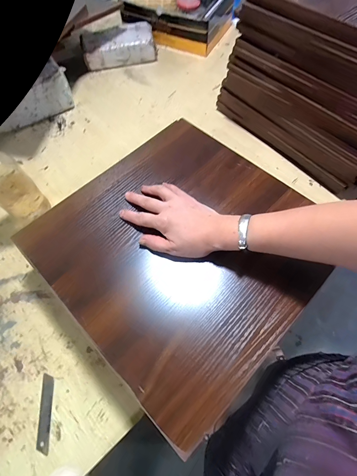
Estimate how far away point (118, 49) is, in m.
0.756
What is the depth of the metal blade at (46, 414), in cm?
38.2
